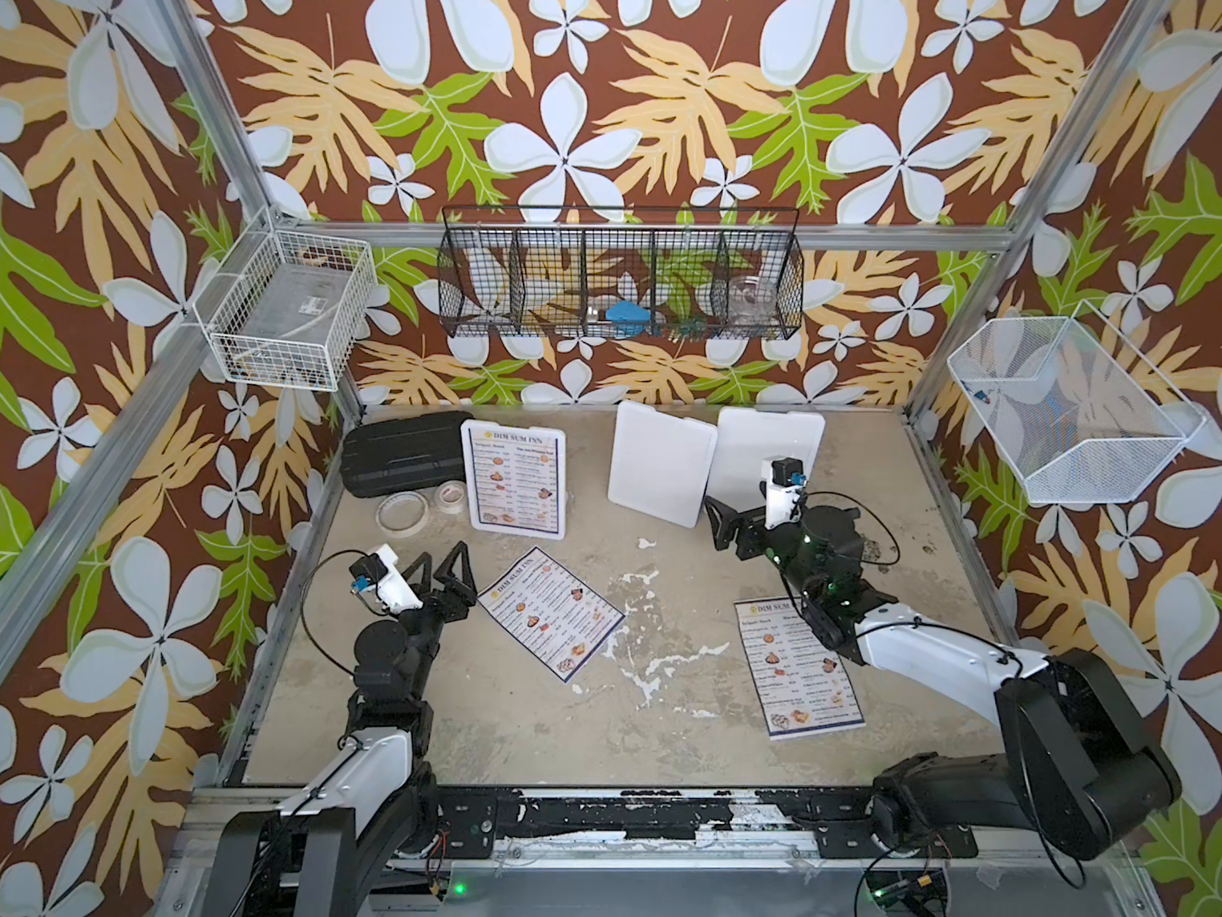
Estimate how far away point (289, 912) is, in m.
0.429
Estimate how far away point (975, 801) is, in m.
0.550
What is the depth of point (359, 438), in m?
1.099
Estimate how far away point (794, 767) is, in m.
0.809
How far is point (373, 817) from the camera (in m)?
0.546
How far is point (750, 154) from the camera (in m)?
0.867
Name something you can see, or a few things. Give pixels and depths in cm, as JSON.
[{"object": "black base rail", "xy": [462, 823], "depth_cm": 75.1}, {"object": "blue object in basket", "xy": [628, 318], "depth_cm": 95.8}, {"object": "white mesh basket", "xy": [1074, 412], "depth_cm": 84.1}, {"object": "black plastic case", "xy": [382, 456], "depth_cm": 106.8}, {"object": "white wire basket", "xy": [285, 308], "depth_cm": 86.3}, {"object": "black wire basket", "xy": [543, 270], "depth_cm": 101.1}]
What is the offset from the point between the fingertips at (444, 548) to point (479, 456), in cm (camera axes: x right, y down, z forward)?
2.3, -13.1, 12.5
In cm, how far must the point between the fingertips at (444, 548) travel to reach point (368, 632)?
19.5
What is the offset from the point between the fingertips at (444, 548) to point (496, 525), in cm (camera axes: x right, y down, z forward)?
3.7, -1.2, 20.0
